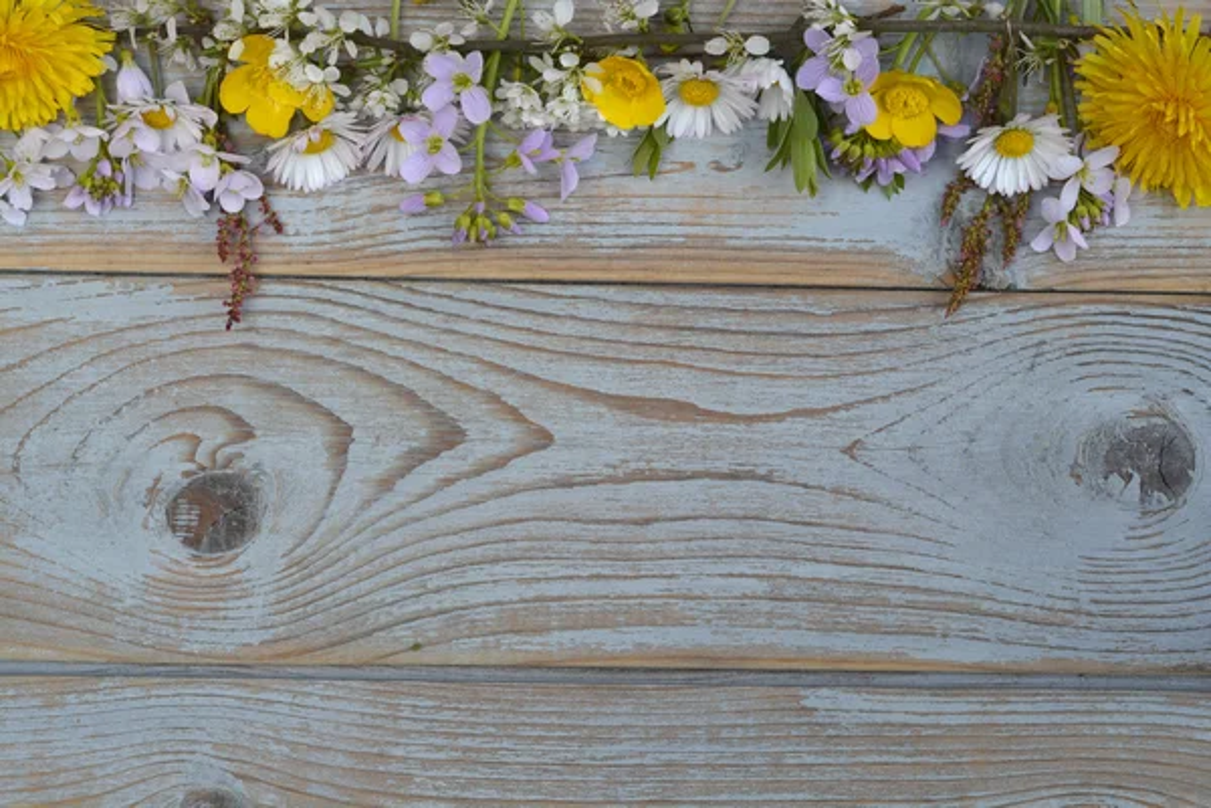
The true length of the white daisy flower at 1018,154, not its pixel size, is 0.025 m.
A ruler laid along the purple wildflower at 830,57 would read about 0.017 m.
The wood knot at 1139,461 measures 0.027 m across.
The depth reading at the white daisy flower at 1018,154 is 0.361 m.
